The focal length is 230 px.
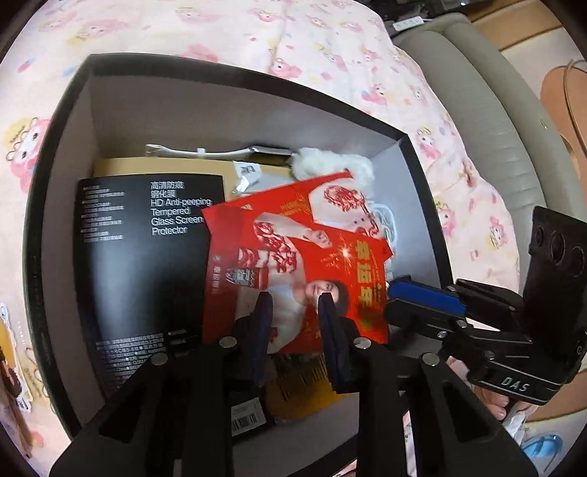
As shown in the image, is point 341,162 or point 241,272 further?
point 341,162

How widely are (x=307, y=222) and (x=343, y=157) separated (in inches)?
3.64

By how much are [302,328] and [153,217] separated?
0.112m

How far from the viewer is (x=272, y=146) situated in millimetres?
196

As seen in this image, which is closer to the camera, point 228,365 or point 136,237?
point 228,365

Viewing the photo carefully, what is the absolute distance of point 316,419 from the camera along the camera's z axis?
5.11 inches

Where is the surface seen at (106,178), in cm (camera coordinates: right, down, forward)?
(-11.2, -3.6, 10.0)

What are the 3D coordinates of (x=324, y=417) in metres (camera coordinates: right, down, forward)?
(0.023, 0.133, 0.131)

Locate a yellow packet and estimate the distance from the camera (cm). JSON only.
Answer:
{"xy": [306, 386], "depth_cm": 13.8}

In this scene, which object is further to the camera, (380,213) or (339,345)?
(380,213)

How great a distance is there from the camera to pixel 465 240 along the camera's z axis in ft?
1.228

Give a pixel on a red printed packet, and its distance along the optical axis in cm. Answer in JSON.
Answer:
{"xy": [295, 250], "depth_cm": 14.4}

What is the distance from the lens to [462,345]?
0.086 m

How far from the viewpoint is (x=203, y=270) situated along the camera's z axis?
0.126 meters

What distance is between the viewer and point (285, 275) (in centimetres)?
13.8

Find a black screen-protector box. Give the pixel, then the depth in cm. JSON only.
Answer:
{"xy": [145, 265], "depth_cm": 10.7}

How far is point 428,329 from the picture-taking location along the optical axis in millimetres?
105

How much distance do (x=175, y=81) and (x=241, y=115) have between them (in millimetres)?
58

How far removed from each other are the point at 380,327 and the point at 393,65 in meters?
0.701

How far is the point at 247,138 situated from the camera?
173 mm

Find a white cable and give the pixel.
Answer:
(198, 151)
